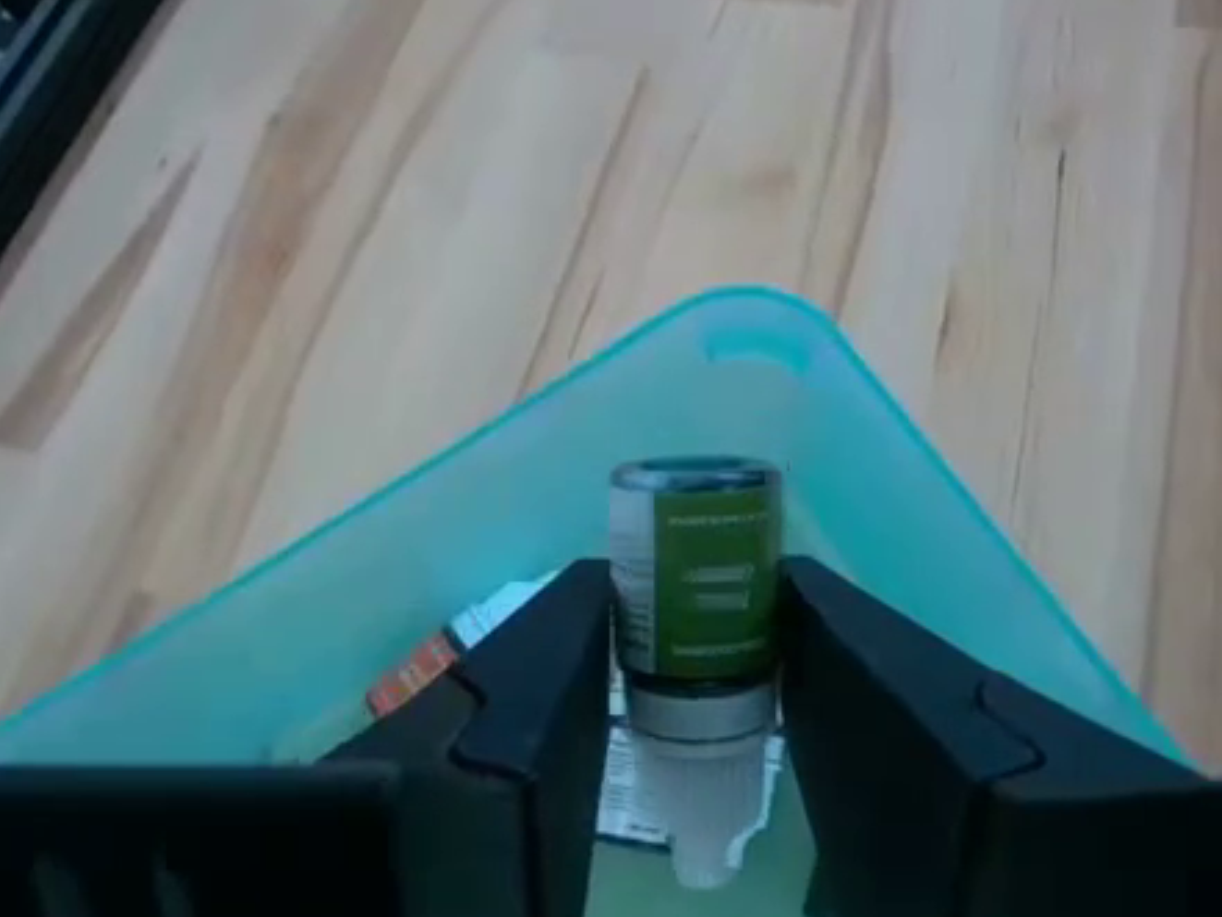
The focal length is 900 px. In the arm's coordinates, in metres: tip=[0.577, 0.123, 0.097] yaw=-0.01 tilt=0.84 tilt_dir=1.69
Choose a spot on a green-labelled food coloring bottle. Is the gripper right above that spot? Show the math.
Green-labelled food coloring bottle: at (696, 585)
Going straight down, the gripper lands at: (698, 603)
Gap right in the picture ≈ 0.001 m
Gap up in the picture ≈ -0.005 m
Picture right, in the arm's axes = (cos(yaw), sin(yaw)) = (cos(-0.01), sin(-0.01)) = (1.000, -0.010)
Picture up, in the arm's axes = (-sin(yaw), cos(yaw)) = (0.010, 1.000)
Move = gap right × picture right + gap up × picture up = 0.001 × (1.000, -0.010) + (-0.005) × (0.010, 1.000) = (0.001, -0.005) m
Goal = tip + move = (0.577, 0.123) + (0.001, -0.005) = (0.578, 0.118) m
Distance to move = √(0.001² + (-0.005)²) = 0.005 m
Lined up (within 0.02 m)? 0.005 < 0.02, so yes
